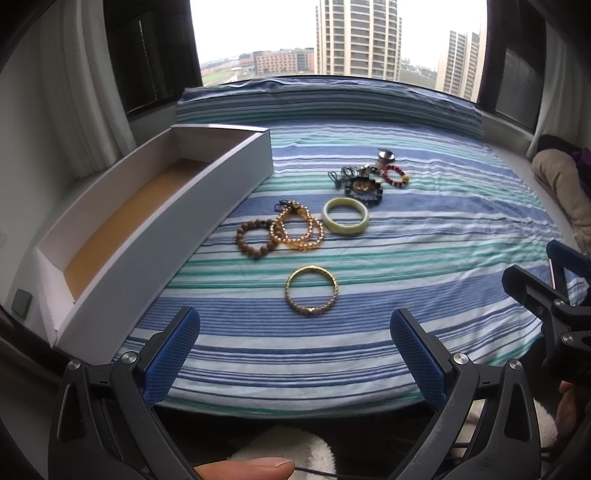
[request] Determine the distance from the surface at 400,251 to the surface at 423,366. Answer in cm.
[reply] 26.4 cm.
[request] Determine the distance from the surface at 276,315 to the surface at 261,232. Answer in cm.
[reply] 13.9 cm.
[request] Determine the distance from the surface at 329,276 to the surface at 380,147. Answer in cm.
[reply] 41.1 cm.
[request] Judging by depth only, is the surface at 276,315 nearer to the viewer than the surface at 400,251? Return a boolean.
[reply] True
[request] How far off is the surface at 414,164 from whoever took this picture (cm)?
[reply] 46.5 cm.
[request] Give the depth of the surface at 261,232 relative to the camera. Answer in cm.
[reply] 34.9 cm.
